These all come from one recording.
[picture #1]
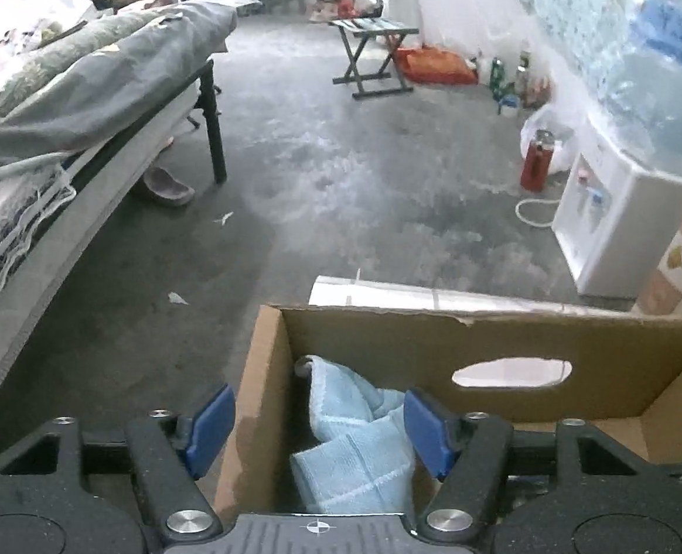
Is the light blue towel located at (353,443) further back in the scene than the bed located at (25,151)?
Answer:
no
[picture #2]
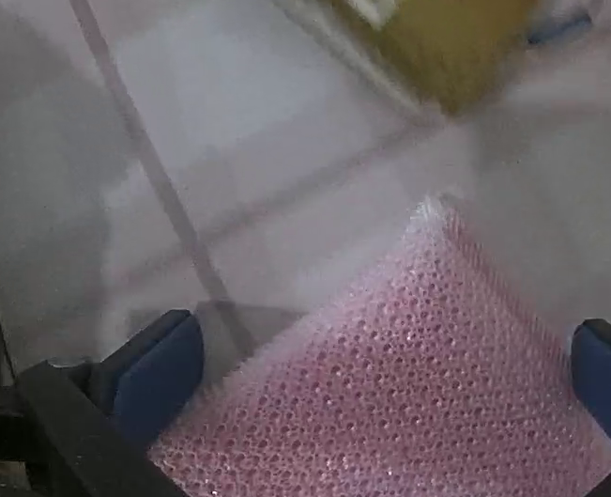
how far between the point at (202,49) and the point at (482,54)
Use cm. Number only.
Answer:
7.0
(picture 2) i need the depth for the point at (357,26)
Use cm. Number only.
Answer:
14.2
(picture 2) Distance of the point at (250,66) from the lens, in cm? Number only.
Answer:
17.2
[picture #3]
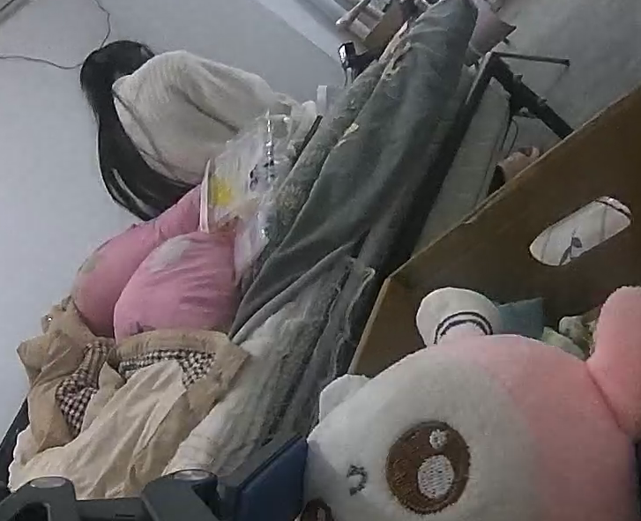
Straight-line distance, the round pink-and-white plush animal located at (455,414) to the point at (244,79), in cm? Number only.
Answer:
127.7
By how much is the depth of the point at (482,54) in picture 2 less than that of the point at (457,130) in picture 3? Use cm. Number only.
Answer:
104.3
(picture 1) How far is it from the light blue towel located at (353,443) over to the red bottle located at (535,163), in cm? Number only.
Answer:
118.5
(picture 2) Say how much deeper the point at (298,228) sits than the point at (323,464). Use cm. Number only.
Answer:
4.3
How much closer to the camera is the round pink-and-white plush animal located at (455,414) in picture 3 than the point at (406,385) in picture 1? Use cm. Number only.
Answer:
14.1
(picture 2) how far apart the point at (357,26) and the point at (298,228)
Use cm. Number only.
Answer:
5.1
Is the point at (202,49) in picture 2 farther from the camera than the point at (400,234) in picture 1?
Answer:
no
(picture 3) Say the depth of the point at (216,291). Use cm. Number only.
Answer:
106.1
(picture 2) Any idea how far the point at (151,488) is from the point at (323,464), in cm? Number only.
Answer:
5.7
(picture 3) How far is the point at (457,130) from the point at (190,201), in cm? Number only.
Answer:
52.9
